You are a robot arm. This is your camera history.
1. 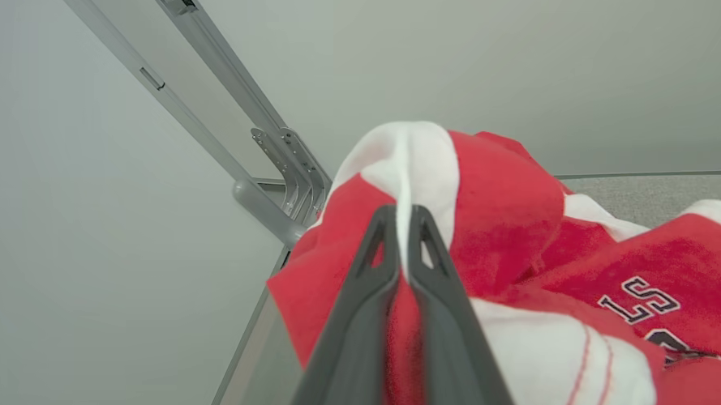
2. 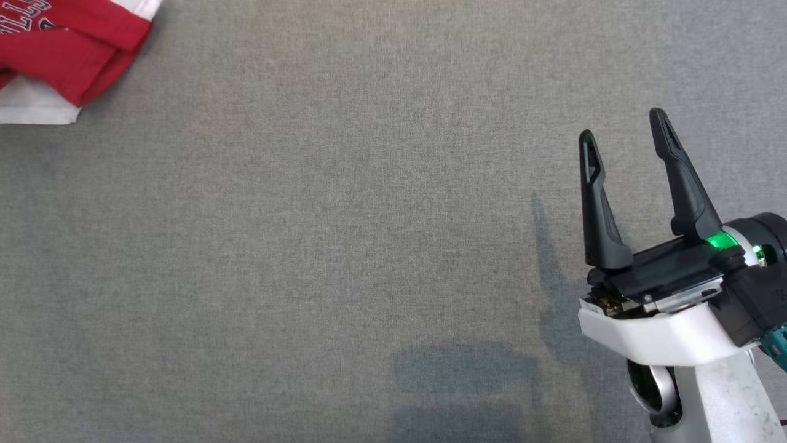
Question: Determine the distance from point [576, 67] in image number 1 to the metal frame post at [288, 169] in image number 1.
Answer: 20.5 inches

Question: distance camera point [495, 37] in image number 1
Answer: 18.2 inches

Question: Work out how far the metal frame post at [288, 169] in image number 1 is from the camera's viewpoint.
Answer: 30.7 inches

